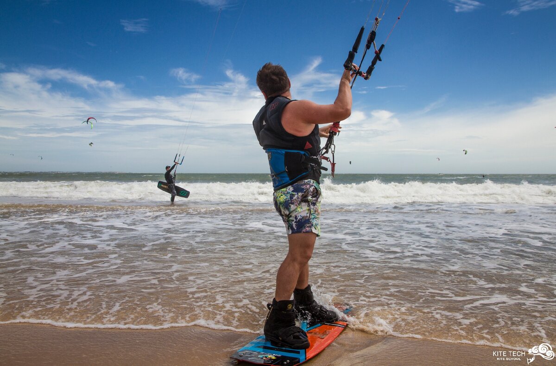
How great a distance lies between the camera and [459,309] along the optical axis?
10.7 feet

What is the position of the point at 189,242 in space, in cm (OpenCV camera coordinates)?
(-172, 116, 670)

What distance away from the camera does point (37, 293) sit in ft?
12.1

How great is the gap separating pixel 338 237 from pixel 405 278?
2846mm

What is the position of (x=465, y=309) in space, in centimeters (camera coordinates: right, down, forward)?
(178, 120, 328)

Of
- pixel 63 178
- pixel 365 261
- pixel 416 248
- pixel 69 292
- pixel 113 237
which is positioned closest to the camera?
pixel 69 292

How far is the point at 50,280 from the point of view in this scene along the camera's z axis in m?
4.20

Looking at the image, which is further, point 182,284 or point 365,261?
point 365,261

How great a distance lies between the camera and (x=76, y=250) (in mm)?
5898

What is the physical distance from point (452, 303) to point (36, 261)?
5.53m

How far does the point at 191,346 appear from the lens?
8.46 feet

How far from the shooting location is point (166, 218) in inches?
430

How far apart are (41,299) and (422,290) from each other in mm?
4036

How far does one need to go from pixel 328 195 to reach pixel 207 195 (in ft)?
24.2

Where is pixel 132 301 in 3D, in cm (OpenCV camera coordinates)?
(-147, 120, 347)

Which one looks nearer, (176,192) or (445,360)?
(445,360)

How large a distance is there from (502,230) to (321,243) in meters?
4.81

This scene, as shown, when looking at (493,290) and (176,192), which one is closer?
(493,290)

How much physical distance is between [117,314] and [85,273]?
171 cm

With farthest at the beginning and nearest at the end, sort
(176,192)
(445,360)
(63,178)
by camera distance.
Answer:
(63,178)
(176,192)
(445,360)

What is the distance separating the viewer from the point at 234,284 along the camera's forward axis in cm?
406

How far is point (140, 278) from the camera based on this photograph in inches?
169

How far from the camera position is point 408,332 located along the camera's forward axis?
2.80 metres
